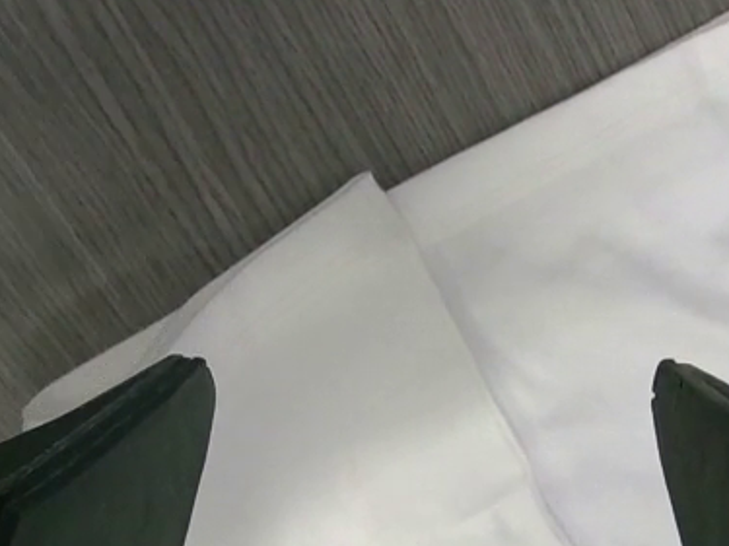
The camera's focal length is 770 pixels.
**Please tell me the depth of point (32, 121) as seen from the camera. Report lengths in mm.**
~195 mm

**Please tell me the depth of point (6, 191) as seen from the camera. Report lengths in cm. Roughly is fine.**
~19 cm

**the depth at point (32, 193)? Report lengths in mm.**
~197 mm

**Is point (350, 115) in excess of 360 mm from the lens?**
no

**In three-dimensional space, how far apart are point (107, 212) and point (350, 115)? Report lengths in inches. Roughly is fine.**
~3 in

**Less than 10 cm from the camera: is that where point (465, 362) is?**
no

